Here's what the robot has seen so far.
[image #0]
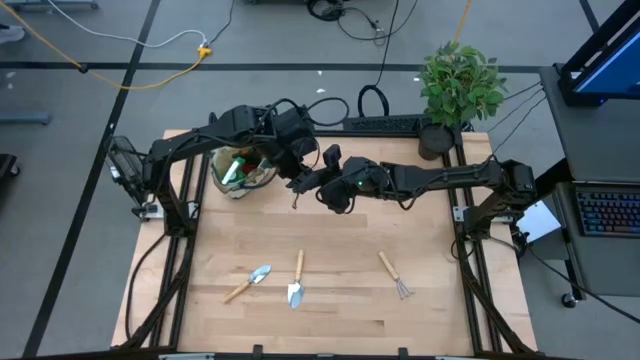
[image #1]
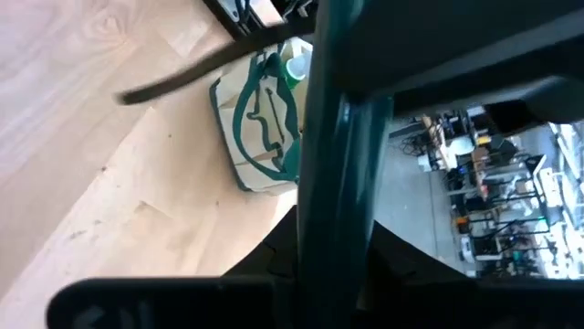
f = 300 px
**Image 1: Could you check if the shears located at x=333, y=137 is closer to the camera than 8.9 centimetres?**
yes

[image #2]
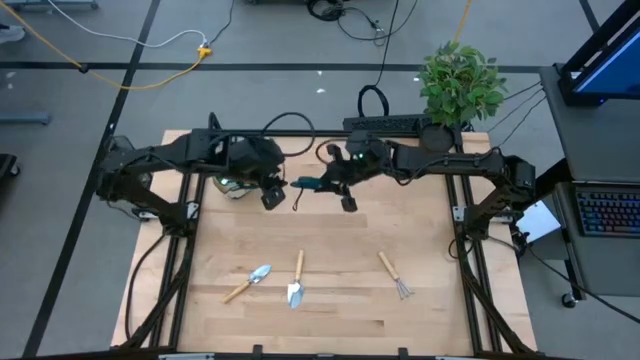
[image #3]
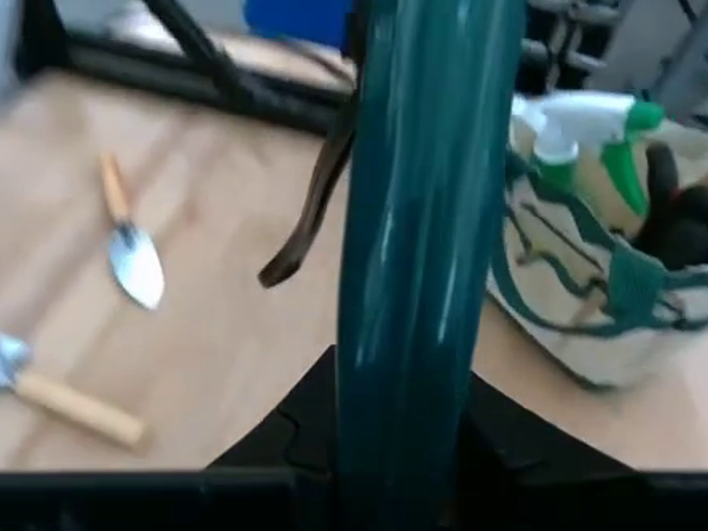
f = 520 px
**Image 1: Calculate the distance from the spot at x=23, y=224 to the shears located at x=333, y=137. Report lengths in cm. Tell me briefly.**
Estimated: 27.6 centimetres.

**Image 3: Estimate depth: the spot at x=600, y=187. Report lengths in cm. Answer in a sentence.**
It's about 32.5 centimetres away.

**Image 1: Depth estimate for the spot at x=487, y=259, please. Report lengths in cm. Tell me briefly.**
516.9 centimetres, roughly.

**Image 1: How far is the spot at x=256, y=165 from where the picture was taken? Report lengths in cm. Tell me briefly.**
35.2 centimetres.

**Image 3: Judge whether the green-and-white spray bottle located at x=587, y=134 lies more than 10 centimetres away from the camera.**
yes

